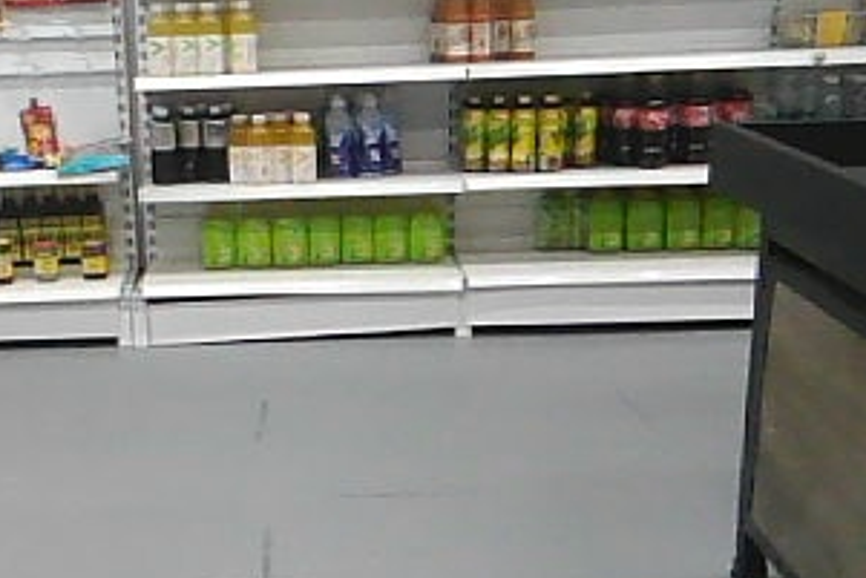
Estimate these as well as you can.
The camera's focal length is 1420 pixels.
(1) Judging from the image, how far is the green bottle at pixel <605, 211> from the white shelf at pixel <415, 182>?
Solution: 573 millimeters
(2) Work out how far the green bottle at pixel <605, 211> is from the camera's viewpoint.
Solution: 4060 millimeters
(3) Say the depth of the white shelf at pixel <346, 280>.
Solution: 3984 millimeters
